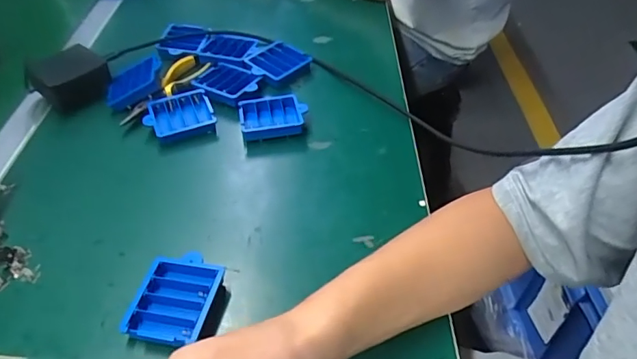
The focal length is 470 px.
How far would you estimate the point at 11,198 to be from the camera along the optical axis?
48.3 centimetres

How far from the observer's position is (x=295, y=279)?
1.358 ft

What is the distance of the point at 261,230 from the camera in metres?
0.446

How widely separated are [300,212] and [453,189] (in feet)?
2.980

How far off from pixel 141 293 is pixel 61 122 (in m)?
0.300

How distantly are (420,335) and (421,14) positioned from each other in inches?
26.57

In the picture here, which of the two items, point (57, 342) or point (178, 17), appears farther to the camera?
point (178, 17)

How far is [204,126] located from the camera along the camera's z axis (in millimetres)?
538

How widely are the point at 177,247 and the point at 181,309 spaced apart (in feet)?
0.239

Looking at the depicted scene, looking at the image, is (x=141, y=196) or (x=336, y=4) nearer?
(x=141, y=196)

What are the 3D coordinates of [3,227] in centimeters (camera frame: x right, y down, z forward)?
(-31.1, 4.8, 45.2)

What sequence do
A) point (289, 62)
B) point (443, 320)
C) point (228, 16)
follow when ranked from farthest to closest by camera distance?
point (228, 16) > point (289, 62) > point (443, 320)

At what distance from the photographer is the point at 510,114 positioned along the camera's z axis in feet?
6.079

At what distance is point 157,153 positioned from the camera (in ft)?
1.751

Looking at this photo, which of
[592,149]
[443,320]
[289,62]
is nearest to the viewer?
[592,149]

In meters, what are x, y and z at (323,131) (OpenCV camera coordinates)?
(0.005, -0.055, 0.547)

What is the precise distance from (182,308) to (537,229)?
0.283m

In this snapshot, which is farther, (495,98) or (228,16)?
(495,98)

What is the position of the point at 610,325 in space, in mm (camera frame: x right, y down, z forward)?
(188, 94, 319)

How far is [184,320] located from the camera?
0.371 m

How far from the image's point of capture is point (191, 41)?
674 mm

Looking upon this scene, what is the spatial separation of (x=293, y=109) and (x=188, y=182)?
156 millimetres

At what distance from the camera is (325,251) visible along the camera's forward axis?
1.414 feet
